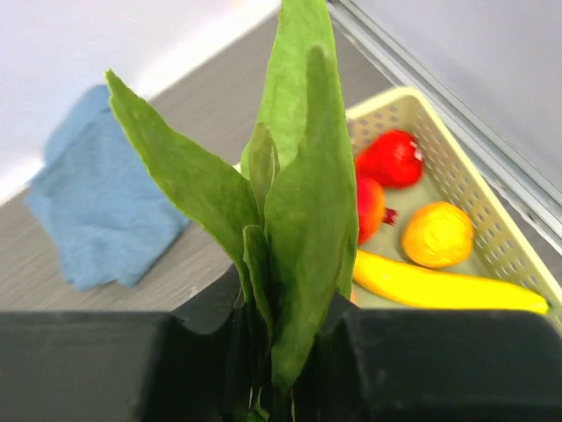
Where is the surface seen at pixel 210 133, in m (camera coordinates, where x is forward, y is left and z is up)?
(0.472, 0.090, 0.112)

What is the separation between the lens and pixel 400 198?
0.346m

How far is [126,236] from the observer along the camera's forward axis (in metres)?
0.411

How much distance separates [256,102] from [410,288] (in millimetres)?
310

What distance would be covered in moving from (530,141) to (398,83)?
0.505ft

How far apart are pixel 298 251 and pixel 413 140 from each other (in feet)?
0.937

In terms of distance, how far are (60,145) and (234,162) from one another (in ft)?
0.906

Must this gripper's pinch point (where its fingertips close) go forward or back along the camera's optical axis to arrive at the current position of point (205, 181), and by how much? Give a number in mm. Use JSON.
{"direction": "back", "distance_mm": 54}

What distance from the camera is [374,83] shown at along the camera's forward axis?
420 millimetres

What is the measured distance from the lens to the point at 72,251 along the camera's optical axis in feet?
1.391

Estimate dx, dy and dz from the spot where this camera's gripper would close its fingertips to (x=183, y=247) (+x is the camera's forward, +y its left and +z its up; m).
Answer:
(0.272, 0.110, -0.022)

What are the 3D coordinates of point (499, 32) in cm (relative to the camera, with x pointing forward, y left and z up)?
(30.7, -20.1, 16.4)

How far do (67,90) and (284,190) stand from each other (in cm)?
53.9

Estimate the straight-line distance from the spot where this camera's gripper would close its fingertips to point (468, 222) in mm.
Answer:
209

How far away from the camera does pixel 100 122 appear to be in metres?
0.469

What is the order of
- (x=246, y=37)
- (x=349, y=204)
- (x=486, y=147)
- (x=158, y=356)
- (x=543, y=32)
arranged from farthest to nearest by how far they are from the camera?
(x=246, y=37), (x=486, y=147), (x=543, y=32), (x=349, y=204), (x=158, y=356)

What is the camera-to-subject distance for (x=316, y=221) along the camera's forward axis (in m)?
0.080

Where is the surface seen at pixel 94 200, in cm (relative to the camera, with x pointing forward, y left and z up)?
(44.6, 23.6, 1.8)

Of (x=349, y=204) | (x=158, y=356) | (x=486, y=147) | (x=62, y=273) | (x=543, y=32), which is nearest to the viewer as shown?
(x=158, y=356)

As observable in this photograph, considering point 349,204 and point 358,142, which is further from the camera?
point 358,142

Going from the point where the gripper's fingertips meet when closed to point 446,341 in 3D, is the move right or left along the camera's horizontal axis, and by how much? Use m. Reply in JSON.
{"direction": "right", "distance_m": 0.019}

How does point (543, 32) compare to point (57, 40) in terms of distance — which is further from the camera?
point (57, 40)

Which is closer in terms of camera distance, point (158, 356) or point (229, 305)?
point (158, 356)

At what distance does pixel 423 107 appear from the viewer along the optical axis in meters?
0.296

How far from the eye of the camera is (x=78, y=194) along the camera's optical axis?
17.88 inches

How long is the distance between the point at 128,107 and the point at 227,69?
0.464 m

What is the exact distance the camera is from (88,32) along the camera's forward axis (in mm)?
451
